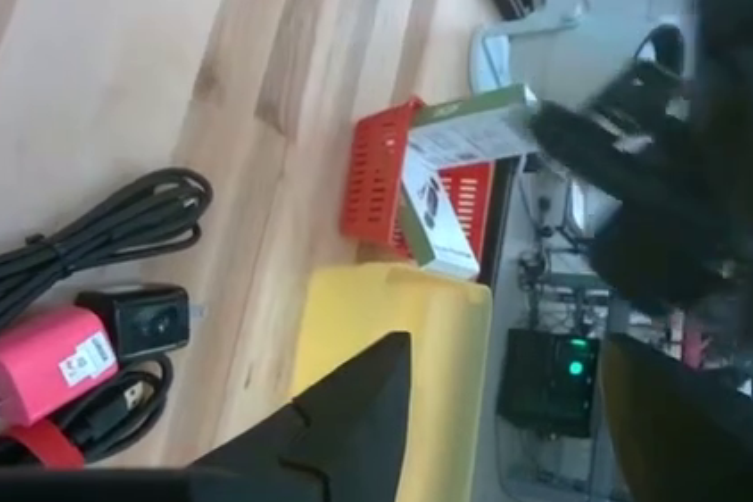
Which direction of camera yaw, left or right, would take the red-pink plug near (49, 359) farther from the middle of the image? right
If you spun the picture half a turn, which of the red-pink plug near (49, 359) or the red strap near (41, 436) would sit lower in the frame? the red-pink plug
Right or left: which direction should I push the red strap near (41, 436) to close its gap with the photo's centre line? right
